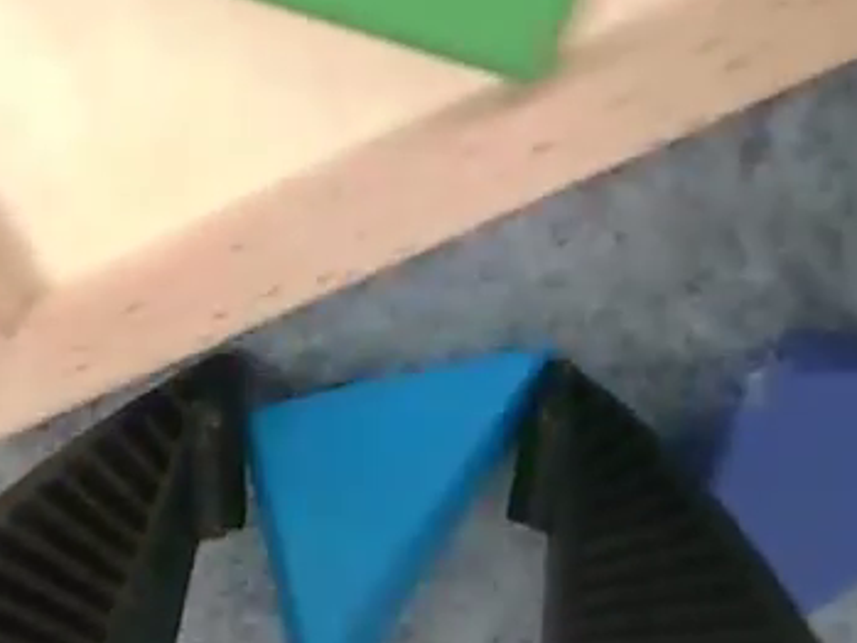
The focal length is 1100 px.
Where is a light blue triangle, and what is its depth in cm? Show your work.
Pixel: (369, 472)
Opposite edges: (248, 426), (440, 549)
Span in pixels = √((440 - 248)² + (549 - 426)²) = 228 px
Actual span ≈ 2.3 cm
Depth = focal length · actual span / span in pixels = 1100 · 2.3 / 228 = 11.1 cm
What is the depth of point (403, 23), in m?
0.094
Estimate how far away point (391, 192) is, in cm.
10.3
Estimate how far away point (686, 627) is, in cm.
8.7
